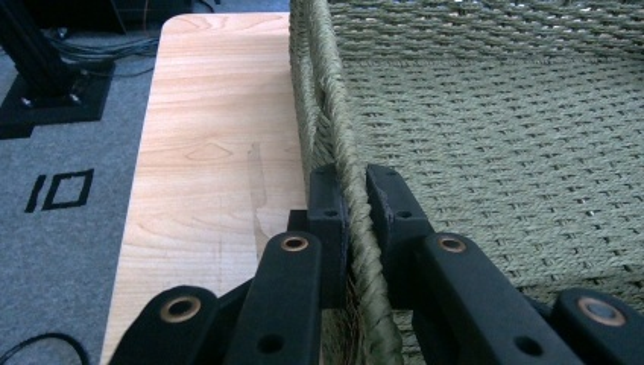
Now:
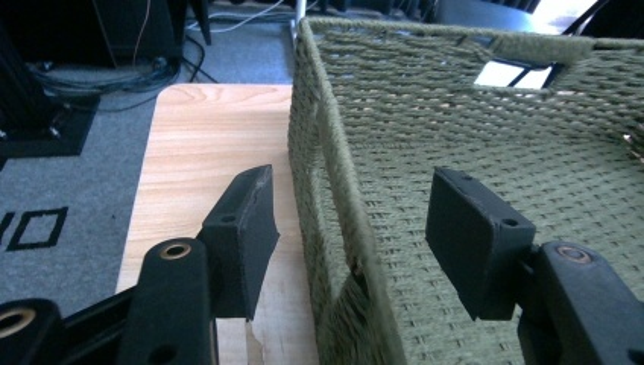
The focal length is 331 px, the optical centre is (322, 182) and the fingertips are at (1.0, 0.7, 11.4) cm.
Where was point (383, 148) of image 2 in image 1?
[389, 66]
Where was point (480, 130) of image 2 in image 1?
[494, 45]
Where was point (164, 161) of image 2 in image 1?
[172, 84]
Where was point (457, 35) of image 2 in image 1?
out of view
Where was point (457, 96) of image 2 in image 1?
[467, 1]
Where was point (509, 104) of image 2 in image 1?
[526, 11]
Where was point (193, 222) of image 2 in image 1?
[201, 136]
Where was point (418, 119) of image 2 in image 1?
[425, 31]
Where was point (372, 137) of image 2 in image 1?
[377, 54]
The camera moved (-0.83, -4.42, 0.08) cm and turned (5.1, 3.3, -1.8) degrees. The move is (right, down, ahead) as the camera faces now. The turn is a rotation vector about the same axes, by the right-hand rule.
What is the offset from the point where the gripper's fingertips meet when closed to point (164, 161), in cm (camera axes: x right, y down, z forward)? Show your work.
Same point in image 1: (172, 84)
Lens distortion: small
Corrected for the turn = (172, 84) rotated by (-5.1, -3.3, 1.8) degrees = (155, 108)
Shift in y = 108 − 161 = -53 px
Pixels from centre = 108 − 182 = -74 px
Depth = (focal length × move down − pixels from centre × move ahead) / shift = (331 × (-4.42) − (-74) × 0.08) / (-53) = (-1463.02 − (-5.92)) / (-53) = -1457.1 / (-53) = 27.5 cm
Right of the camera = (x − centre x) × depth / focal length = (164 − 322) × 27.5 / 331 = -13.1 cm
Down from the camera = (y − centre y) × depth / focal length = (161 − 182) × 27.5 / 331 = -1.7 cm
From the fingertips = (right, down, depth) − fingertips = (-13.1, -1.7, 27.5) − (1.0, 0.7, 11.4) = (-14.1, -2.4, 16.1) cm
Would closing now pinch that exact spot? no
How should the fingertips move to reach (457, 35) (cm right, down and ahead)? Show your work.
Same point in image 1: out of view, so can't triangulate
Depth by eye ≈ 23.5 cm
Right of the camera = (x − centre x) × depth / focal length = (457 − 322) × 23.5 / 331 = 9.6 cm
Down from the camera = (y − centre y) × depth / focal length = (35 − 182) × 23.5 / 331 = -10.4 cm
From the fingertips = (right, down, depth) − fingertips = (9.6, -10.4, 23.5) − (1.0, 0.7, 11.4) = (8.6, -11.1, 12.1) cm
Would closing now pinch that exact spot? no
